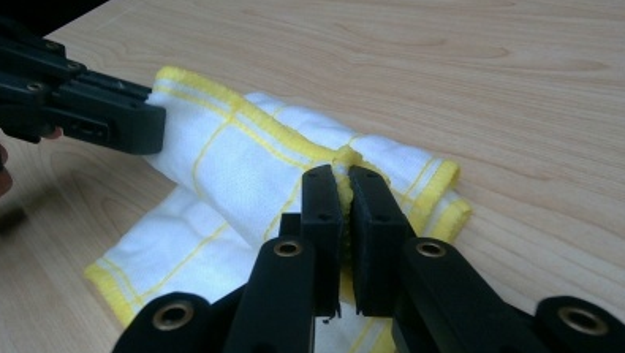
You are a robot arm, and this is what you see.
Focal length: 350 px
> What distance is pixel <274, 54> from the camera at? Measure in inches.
About 11.2 inches.
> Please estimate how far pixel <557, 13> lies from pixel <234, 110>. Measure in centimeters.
About 23.9 centimeters.
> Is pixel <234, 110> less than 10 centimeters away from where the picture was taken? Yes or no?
No.
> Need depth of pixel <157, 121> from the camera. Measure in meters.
About 0.143 meters.
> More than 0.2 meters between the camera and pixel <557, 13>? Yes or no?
Yes.
